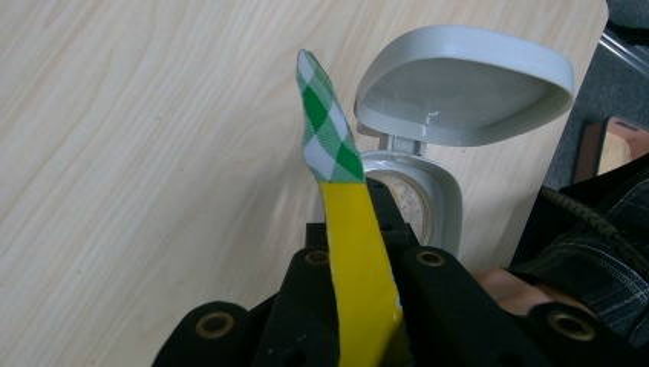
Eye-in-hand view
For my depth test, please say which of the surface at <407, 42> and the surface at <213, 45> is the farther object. surface at <213, 45>
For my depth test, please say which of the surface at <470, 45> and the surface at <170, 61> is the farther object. surface at <170, 61>
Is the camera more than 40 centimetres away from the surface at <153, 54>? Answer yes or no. No
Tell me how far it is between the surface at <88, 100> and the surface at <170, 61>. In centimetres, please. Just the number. 6.7
